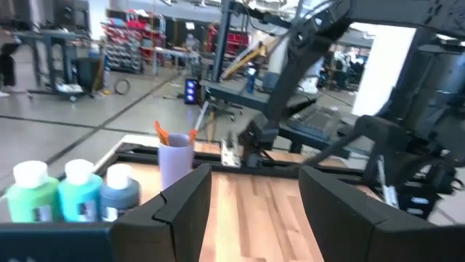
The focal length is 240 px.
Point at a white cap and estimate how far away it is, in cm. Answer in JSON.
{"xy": [30, 170], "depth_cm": 27.5}
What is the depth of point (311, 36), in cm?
44.9
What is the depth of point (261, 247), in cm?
42.7
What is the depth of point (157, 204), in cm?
6.8
